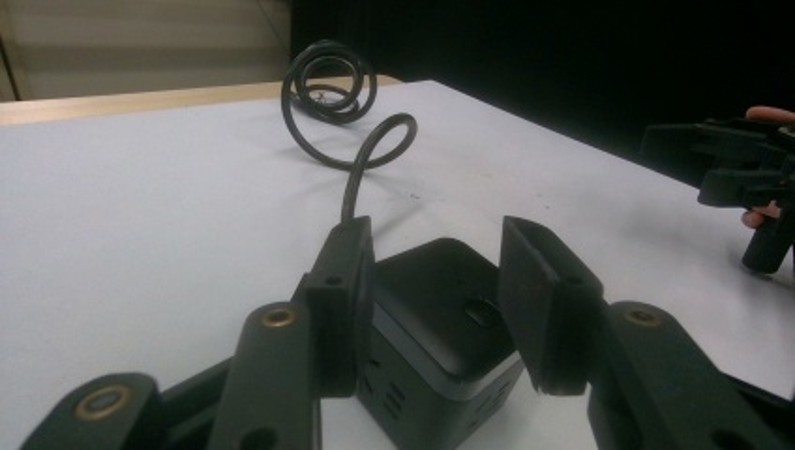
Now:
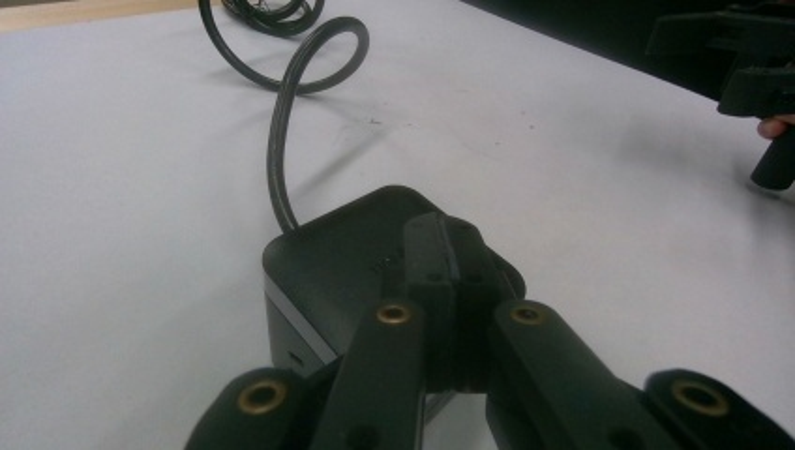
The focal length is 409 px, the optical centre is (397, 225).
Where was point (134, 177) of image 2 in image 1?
[225, 227]
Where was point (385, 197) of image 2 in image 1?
[441, 246]
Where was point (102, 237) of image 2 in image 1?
[204, 271]
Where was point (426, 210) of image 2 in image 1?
[476, 259]
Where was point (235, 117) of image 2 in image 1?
[302, 185]
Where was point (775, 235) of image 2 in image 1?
[769, 311]
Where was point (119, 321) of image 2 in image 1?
[220, 336]
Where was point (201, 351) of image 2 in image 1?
hidden
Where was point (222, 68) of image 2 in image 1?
[288, 147]
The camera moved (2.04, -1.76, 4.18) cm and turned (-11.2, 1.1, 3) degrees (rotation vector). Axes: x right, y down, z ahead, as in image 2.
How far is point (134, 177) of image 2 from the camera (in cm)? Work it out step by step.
In image 1: (225, 227)
Lens distortion: small
Corrected for the turn = (225, 227) rotated by (11.2, -1.1, -3) degrees = (211, 155)
Parallax in x = 211 - 134 = 77 px
Pixels from centre = 211 - 397 = -186 px
Depth = (focal length · move right - pixels from centre · move ahead) / parallax = (409 · 2.04 - (-186) · 4.18) / 77 = (834.36 - (-777.48)) / 77 = 1611.84 / 77 = 20.9 cm
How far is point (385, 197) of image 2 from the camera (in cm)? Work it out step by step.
In image 1: (441, 246)
Lens distortion: small
Corrected for the turn = (441, 246) rotated by (11.2, -1.1, -3) degrees = (432, 164)
Parallax in x = 432 - 385 = 47 px
Pixels from centre = 432 - 397 = 35 px
Depth = (focal length · move right - pixels from centre · move ahead) / parallax = (409 · 2.04 - 35 · 4.18) / 47 = (834.36 - 146.3) / 47 = 688.06 / 47 = 14.6 cm
